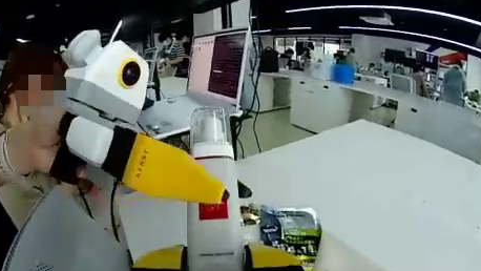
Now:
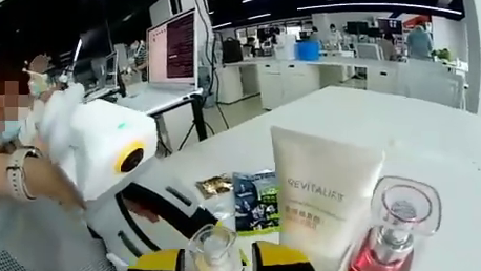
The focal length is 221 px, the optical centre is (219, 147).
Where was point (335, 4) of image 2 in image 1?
[376, 28]
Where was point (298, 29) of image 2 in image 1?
[336, 47]
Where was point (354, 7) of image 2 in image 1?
[394, 34]
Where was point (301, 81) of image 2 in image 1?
[333, 103]
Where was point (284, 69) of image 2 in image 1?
[317, 89]
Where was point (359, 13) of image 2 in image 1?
[398, 40]
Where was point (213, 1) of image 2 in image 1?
[257, 6]
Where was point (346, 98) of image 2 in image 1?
[375, 137]
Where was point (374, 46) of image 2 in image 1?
[408, 79]
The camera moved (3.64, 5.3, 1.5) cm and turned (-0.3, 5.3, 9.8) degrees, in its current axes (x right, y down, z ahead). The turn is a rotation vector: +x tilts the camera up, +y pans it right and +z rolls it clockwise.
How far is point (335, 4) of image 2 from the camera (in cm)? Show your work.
In image 1: (376, 28)
Lens distortion: too large to triangulate
Depth ~ 394.4 cm
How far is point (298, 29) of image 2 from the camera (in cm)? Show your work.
In image 1: (336, 47)
Lens distortion: too large to triangulate
Depth ~ 444.8 cm
